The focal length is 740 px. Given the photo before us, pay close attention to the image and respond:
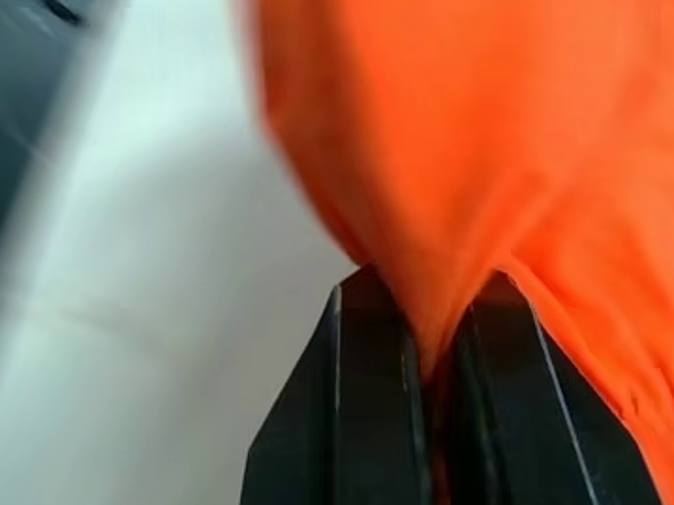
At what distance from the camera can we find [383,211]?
7.7cm

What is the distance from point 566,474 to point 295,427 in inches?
0.92

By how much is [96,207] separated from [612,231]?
0.502 ft

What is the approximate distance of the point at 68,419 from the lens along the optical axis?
17.6cm

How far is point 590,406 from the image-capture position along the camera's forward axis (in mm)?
68

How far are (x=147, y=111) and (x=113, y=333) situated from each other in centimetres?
7.7

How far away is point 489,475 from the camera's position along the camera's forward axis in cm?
6.2

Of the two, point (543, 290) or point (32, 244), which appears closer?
point (543, 290)

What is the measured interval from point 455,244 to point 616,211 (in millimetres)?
41

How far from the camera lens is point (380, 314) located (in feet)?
0.24

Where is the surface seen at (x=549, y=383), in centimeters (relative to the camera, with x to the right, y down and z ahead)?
(2.0, 1.2, 6.8)

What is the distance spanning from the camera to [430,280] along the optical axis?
7.5 cm

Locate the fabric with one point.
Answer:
(549,87)

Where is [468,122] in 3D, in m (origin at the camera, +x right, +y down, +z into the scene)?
(0.015, -0.015, 0.083)

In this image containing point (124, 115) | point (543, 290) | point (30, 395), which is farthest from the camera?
point (124, 115)

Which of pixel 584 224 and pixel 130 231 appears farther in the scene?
pixel 130 231

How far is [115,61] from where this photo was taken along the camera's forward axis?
9.57 inches

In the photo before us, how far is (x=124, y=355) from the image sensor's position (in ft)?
0.62
